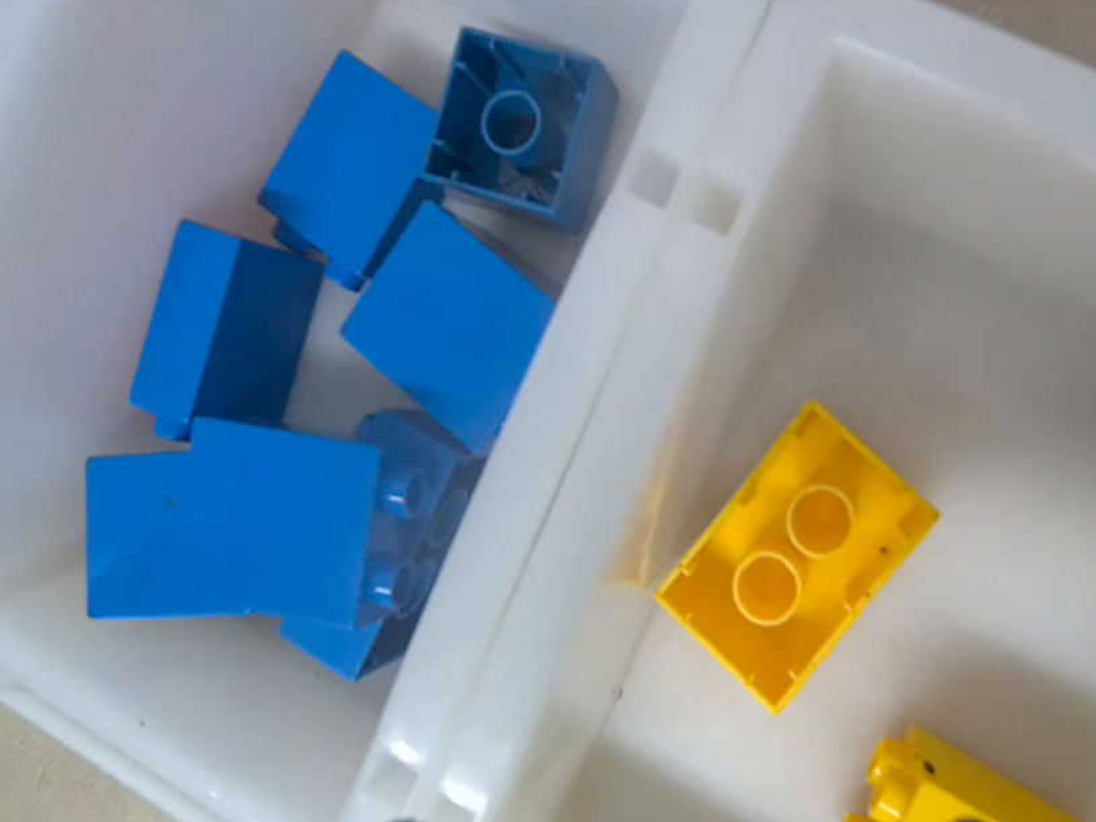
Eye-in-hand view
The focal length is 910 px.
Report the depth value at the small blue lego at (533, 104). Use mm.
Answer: 192 millimetres
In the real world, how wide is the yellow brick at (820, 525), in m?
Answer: 0.031 metres
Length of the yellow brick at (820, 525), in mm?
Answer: 47 millimetres
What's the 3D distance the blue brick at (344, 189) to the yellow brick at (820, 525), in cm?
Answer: 12.5 centimetres
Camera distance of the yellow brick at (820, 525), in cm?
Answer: 17.6 centimetres
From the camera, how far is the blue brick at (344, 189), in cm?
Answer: 20.4 centimetres
